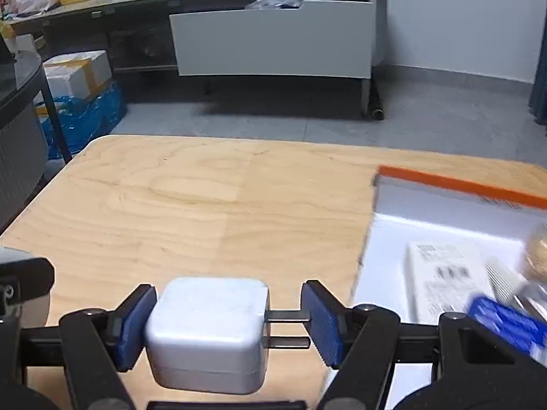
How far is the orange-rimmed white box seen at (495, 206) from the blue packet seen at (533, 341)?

14.9 centimetres

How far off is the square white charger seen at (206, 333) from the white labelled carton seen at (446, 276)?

19.8 centimetres

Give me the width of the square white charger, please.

3.4 centimetres

